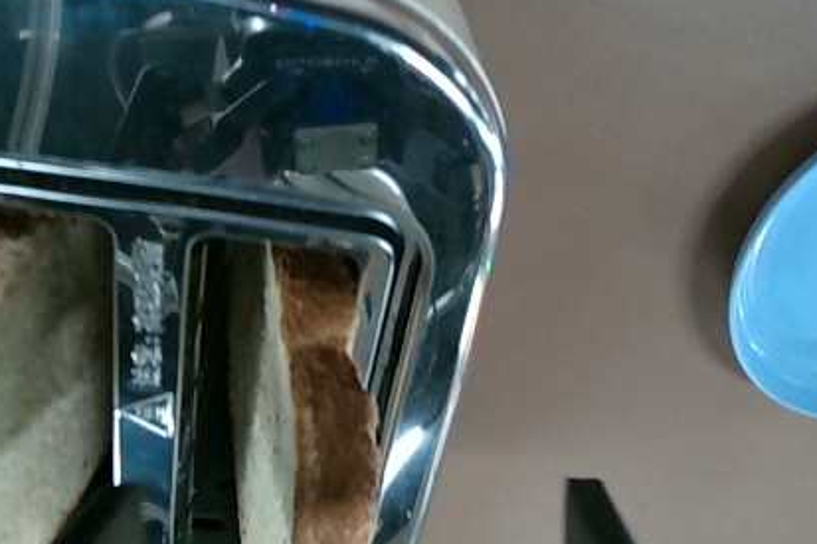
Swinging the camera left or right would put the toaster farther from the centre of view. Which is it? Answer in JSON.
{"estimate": "right"}
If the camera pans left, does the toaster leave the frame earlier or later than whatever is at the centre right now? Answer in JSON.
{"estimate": "later"}
